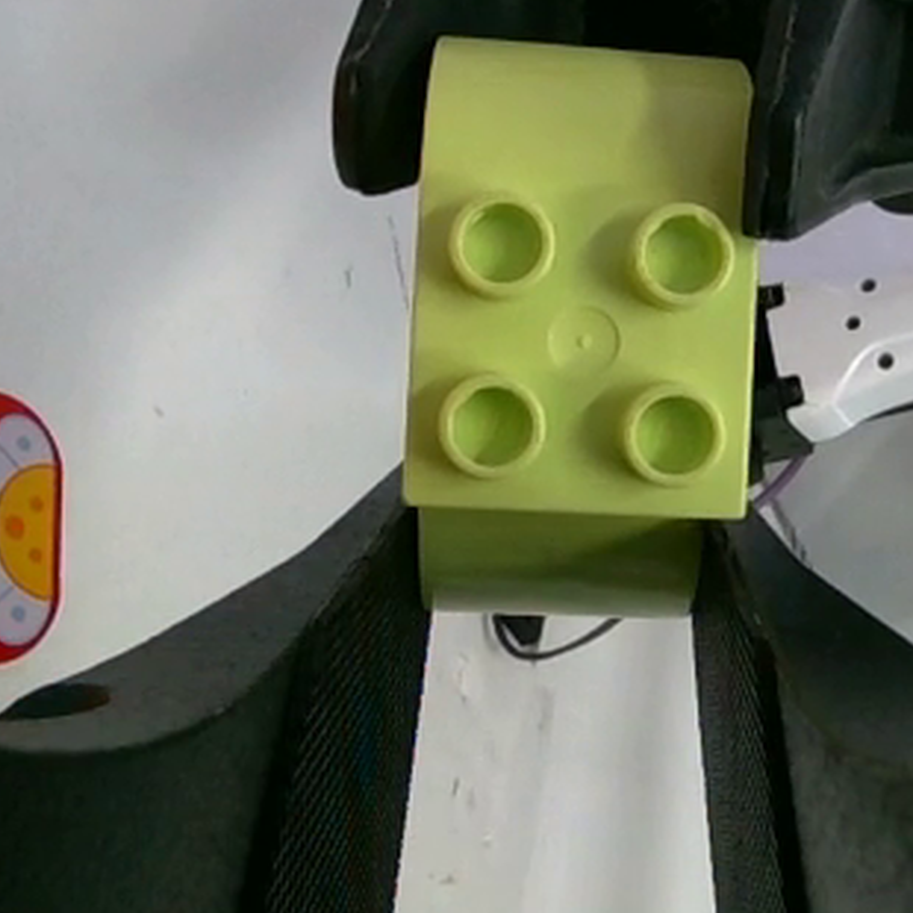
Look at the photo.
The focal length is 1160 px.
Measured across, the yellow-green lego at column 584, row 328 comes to 3.2 cm.
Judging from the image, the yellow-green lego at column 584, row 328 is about 5.1 cm long.
